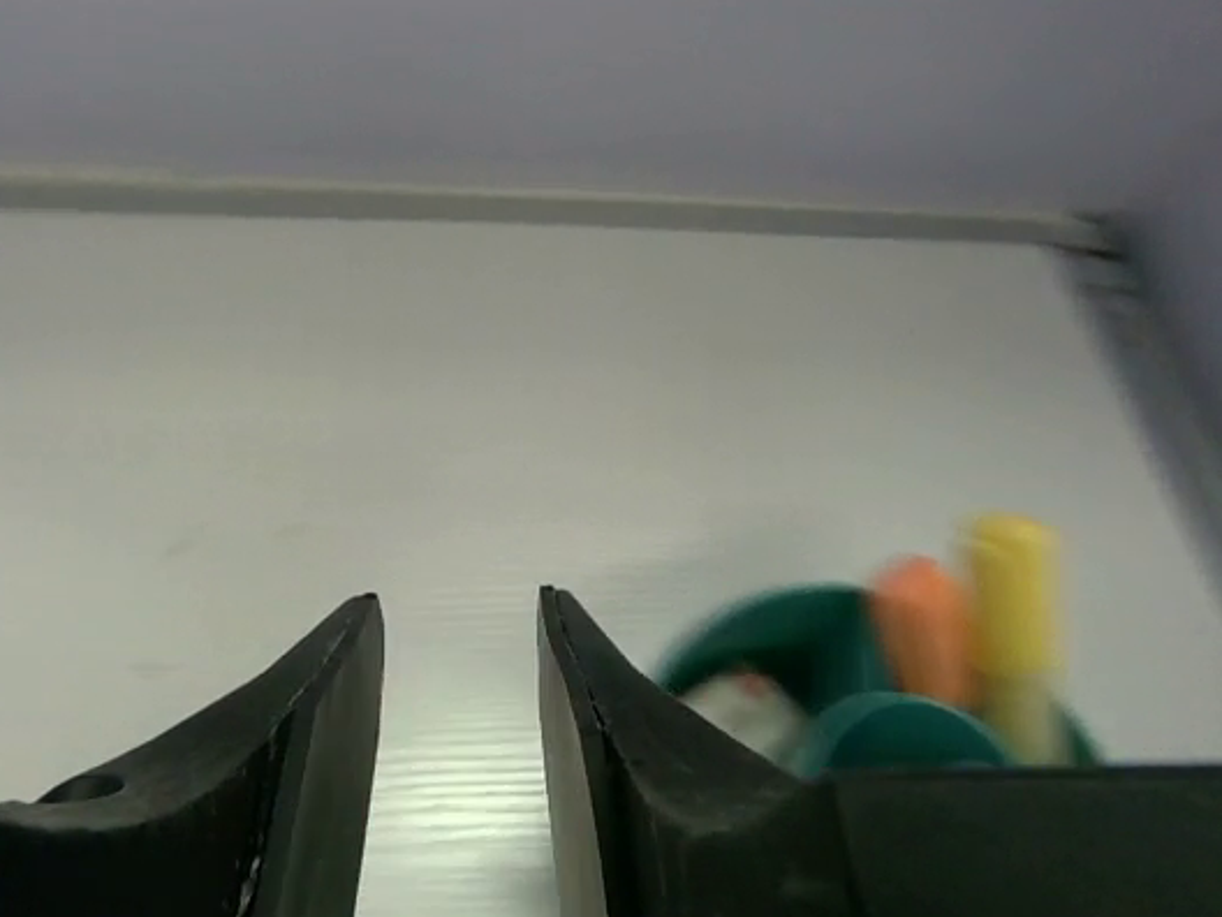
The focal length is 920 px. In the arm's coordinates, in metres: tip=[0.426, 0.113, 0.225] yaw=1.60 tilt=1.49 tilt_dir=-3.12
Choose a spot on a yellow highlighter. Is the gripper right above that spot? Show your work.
Yellow highlighter: at (1012, 547)
Where the gripper would land: (441, 886)
Error right in the picture: about 0.151 m
Error up in the picture: about 0.058 m
Picture right, in the arm's axes = (cos(yaw), sin(yaw)) = (cos(1.60), sin(1.60)) = (-0.029, 1.000)
Picture up, in the arm's axes = (-sin(yaw), cos(yaw)) = (-1.000, -0.029)
Move = error right * picture right + error up * picture up = 0.151 * (-0.029, 1.000) + 0.058 * (-1.000, -0.029) = (-0.062, 0.149) m
New position = tip + move = (0.426, 0.113) + (-0.062, 0.149) = (0.364, 0.262) m
Distance to move = sqrt((-0.062)^2 + 0.149^2) = 0.161 m
Lined up (within 0.02 m)? 0.161 >= 0.02, so no
